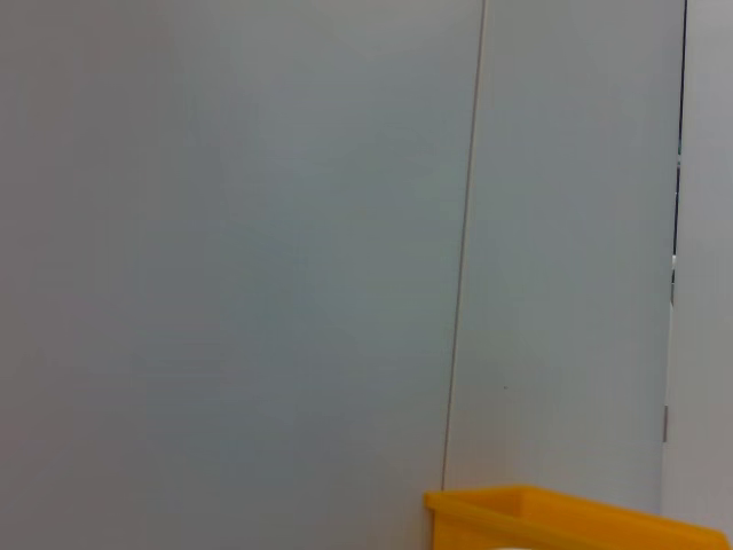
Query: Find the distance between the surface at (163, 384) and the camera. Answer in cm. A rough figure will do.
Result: Approximately 42 cm
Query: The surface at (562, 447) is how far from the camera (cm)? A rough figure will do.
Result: Approximately 72 cm
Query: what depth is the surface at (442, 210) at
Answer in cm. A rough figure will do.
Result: Approximately 59 cm
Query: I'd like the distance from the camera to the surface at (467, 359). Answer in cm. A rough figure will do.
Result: Approximately 62 cm
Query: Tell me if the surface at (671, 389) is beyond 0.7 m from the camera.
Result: Yes
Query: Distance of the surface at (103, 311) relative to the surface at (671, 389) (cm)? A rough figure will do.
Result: Approximately 72 cm
